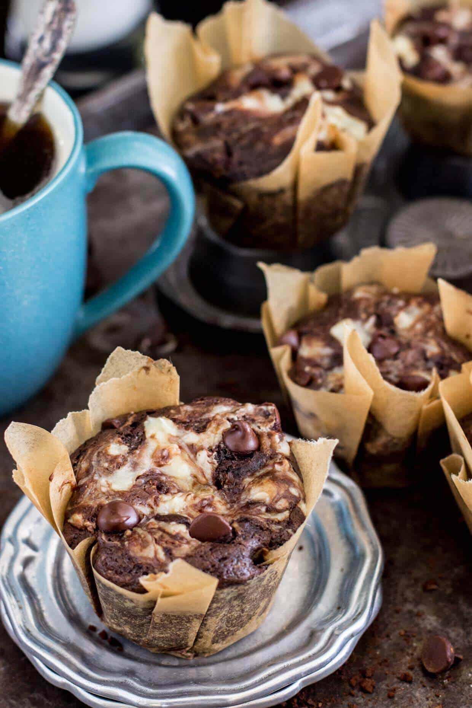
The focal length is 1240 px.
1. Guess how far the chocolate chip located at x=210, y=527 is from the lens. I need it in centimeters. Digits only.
32.6
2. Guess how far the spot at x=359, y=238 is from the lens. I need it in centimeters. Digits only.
48.5
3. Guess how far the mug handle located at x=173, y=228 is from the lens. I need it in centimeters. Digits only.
41.8
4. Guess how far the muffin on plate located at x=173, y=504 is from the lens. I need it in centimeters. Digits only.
33.5
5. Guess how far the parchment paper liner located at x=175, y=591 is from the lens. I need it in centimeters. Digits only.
31.5
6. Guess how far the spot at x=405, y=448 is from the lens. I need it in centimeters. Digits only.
39.3
